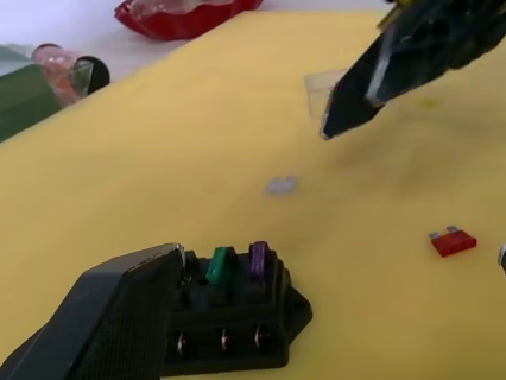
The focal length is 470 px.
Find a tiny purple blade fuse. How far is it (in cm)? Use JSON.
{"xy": [259, 249], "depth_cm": 19.1}
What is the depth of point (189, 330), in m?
0.187
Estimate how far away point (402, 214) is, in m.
0.246
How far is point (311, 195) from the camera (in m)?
0.275
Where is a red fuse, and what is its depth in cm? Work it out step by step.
Pixel: (457, 240)
Edges: (434, 245), (468, 234)
Span in pixels = sqrt((468 - 434)^2 + (245 - 234)^2) = 36 px
Physical span ≈ 1.7 cm
Distance = focal length * physical span / span in pixels = 470 * 1.7 / 36 = 22.2 cm
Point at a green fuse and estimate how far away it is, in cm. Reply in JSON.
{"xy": [220, 270], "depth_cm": 18.5}
